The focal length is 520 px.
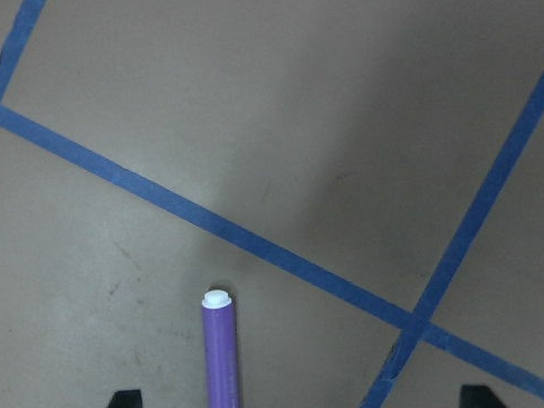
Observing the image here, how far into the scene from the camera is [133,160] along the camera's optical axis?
25.7 centimetres

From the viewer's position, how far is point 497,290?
268 mm

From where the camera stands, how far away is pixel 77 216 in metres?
0.26

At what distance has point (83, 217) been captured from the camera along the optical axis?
0.851 feet

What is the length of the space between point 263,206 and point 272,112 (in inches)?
1.84

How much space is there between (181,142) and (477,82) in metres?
0.15

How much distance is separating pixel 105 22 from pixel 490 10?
0.607ft

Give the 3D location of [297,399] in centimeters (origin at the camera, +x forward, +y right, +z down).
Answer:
(27.2, 1.4, 10.3)

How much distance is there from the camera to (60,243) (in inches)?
10.26

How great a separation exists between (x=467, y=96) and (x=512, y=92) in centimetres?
2.2

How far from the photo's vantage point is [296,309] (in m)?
0.27

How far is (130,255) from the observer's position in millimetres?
262

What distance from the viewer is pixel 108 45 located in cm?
25.0

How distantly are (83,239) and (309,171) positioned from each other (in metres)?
0.12

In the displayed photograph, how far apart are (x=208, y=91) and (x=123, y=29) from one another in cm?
5.0

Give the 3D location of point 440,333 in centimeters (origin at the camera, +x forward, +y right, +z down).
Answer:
(27.0, 8.7, 6.7)

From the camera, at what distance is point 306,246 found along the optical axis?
26.3 cm

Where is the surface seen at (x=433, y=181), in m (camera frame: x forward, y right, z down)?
(0.261, 0.081, -0.011)
